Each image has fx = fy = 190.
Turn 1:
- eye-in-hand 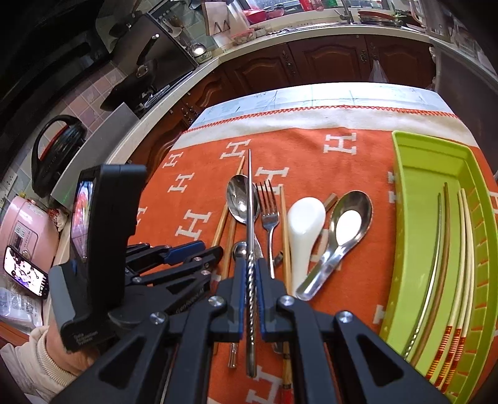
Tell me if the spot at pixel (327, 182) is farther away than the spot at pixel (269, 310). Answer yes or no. yes
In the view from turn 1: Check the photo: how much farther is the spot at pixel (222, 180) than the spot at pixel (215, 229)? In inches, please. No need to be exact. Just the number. 2
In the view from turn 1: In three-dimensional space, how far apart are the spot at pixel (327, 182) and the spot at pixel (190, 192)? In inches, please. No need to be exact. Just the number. 8
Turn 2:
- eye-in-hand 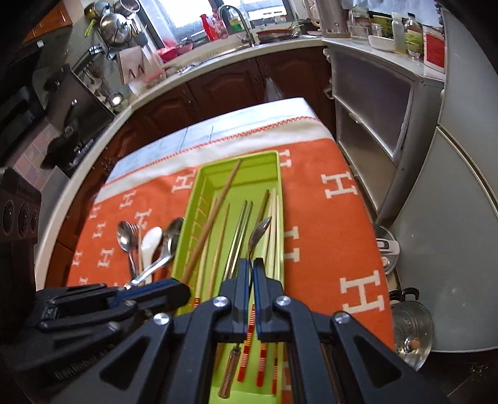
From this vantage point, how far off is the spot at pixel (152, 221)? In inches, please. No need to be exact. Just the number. 12
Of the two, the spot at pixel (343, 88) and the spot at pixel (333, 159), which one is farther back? spot at pixel (343, 88)
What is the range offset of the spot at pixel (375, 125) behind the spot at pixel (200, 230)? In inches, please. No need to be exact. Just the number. 11
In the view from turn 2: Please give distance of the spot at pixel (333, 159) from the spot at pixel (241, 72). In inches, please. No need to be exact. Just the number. 32
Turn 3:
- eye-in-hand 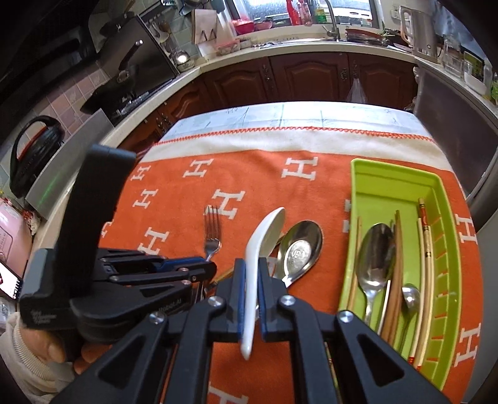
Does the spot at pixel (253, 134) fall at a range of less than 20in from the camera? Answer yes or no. yes
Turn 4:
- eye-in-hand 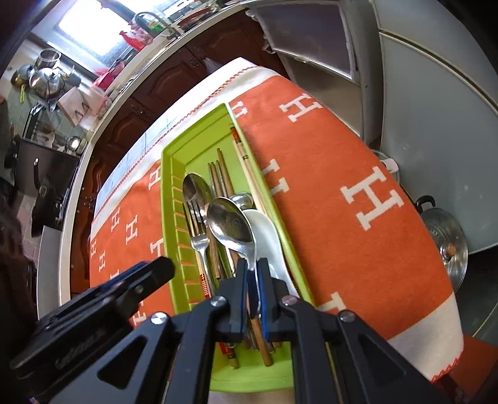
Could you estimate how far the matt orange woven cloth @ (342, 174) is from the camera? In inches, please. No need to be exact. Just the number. 6
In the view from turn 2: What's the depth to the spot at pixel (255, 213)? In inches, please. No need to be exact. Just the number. 10
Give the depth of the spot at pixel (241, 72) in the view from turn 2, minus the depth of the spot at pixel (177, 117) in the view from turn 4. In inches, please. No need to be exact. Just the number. 15
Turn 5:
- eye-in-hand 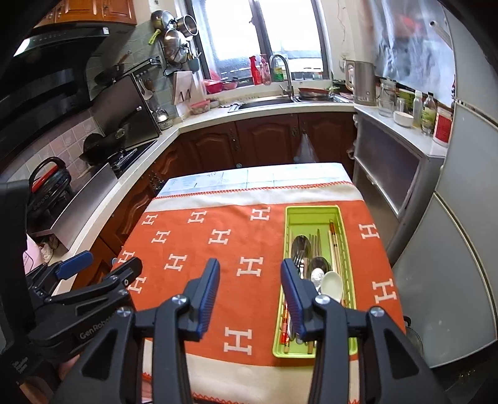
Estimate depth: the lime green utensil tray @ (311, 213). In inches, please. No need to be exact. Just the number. 16
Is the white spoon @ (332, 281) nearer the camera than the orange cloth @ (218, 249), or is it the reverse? white spoon
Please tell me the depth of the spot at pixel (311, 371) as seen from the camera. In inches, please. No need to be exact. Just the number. 8
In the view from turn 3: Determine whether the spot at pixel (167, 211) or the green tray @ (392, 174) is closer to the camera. green tray @ (392, 174)
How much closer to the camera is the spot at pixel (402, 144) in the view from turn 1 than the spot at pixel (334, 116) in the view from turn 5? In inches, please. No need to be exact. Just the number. 31
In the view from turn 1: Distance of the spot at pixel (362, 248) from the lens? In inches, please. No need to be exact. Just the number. 6
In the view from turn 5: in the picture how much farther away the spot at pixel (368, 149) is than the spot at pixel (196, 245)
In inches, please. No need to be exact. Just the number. 16
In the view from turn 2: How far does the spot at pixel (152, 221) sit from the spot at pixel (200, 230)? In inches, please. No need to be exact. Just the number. 5
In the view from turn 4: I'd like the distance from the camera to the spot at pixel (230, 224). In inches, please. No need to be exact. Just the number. 6
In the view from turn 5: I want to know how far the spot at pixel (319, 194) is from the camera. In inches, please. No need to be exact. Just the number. 19
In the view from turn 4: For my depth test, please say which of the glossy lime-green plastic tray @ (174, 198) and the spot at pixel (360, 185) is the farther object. glossy lime-green plastic tray @ (174, 198)
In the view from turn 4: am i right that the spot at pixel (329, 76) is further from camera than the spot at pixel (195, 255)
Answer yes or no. yes
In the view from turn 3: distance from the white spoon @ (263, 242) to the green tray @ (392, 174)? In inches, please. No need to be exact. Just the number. 6
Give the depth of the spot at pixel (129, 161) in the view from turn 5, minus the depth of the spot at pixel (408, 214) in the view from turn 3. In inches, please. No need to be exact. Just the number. 24
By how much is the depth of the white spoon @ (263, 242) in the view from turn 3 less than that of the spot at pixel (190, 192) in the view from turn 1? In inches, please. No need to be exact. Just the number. 7
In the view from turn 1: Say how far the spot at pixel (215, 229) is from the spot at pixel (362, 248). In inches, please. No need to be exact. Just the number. 7
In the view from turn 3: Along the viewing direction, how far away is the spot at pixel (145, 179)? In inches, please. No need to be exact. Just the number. 14
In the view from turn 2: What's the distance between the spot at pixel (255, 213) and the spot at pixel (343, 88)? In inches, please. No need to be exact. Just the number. 33
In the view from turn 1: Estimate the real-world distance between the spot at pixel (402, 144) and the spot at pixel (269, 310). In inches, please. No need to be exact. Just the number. 8
